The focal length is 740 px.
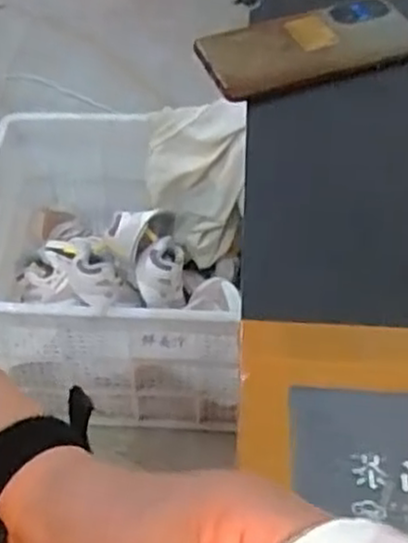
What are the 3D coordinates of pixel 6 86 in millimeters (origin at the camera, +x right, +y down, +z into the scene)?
(-465, -435, 1722)

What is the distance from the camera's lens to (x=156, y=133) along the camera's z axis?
1.18m

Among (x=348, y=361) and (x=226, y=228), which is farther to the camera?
(x=226, y=228)

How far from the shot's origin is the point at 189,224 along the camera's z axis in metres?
1.21

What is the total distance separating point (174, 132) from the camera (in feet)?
3.80

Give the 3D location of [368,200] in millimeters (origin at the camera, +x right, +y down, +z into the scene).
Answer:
(121, -52, 552)

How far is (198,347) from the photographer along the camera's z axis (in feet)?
3.35

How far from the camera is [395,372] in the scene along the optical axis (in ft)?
1.34

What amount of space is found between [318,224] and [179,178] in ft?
2.11

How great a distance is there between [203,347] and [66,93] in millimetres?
907

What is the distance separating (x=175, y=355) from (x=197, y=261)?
0.800ft

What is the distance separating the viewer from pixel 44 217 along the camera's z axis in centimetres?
130.6

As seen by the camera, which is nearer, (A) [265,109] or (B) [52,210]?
(A) [265,109]

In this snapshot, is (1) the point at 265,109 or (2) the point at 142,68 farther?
(2) the point at 142,68

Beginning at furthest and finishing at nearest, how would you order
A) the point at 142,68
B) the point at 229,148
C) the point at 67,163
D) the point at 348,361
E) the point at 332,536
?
the point at 142,68, the point at 67,163, the point at 229,148, the point at 348,361, the point at 332,536

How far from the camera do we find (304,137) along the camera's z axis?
0.54 metres

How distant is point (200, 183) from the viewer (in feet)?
3.87

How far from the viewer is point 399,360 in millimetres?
410

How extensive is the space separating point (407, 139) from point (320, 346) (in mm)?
194

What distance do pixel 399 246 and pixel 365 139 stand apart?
86 millimetres

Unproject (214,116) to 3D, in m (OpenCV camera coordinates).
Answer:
(0.016, -0.236, 1.127)

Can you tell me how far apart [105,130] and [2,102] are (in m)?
0.62

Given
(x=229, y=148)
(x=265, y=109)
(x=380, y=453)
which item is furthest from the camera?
(x=229, y=148)
